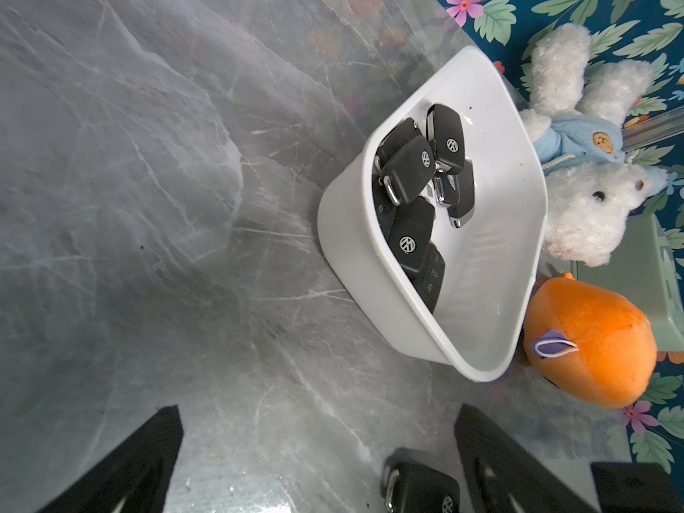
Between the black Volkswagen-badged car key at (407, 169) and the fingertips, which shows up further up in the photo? The black Volkswagen-badged car key at (407, 169).
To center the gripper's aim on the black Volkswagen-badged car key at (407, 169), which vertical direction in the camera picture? Up.
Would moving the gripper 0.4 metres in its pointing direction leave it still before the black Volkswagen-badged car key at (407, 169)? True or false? False.
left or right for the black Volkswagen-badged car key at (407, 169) Right.
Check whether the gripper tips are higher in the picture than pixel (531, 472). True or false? True.
